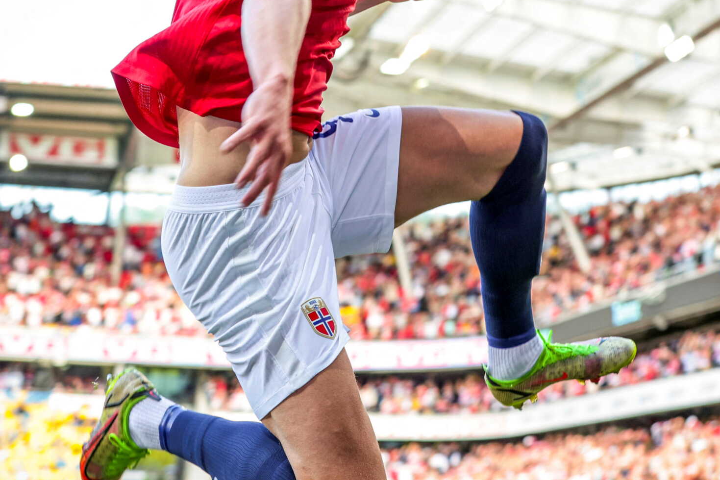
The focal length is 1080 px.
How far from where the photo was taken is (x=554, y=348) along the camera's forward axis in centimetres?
289

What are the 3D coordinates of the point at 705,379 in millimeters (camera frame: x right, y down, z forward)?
(6508, 2617, 20455)

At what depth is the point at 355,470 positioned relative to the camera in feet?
7.60

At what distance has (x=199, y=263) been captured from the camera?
241 cm

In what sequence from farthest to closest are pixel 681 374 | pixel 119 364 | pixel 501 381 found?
pixel 119 364 → pixel 681 374 → pixel 501 381

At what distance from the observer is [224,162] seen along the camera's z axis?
2317mm

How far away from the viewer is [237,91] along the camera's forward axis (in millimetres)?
2275

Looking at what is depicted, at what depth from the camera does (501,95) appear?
2457 centimetres

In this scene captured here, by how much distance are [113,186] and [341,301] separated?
6.91m

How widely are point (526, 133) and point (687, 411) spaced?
67.6 feet

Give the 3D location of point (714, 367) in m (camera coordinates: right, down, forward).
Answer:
(6.63, 2.38, 20.27)

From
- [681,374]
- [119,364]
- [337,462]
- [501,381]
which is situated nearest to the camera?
[337,462]

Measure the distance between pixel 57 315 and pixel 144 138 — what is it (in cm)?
502

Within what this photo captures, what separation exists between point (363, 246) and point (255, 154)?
0.91m

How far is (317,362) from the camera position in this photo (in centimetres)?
230

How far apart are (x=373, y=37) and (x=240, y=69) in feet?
70.6

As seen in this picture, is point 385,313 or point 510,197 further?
point 385,313

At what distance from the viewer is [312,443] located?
7.63 ft

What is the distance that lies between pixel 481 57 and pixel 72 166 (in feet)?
37.4

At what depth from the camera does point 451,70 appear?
2434cm

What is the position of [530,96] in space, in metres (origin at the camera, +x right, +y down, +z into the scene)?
(3.90, -3.29, 24.57)

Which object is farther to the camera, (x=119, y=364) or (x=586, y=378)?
(x=119, y=364)

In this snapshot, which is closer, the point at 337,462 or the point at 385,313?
the point at 337,462
